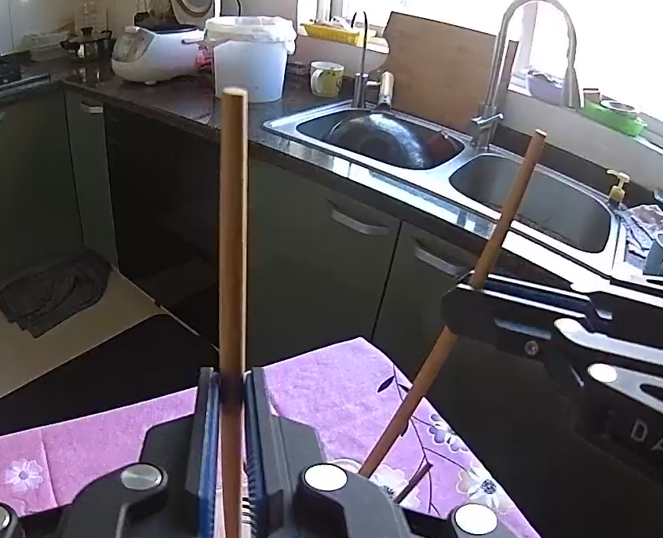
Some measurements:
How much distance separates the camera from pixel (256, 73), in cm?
approx. 119 centimetres
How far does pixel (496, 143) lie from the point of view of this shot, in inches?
approx. 47 inches
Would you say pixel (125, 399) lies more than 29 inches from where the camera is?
yes
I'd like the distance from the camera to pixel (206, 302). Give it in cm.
approx. 140 centimetres
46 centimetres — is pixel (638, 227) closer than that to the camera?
no
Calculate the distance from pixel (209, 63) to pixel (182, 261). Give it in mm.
approx. 638 millimetres
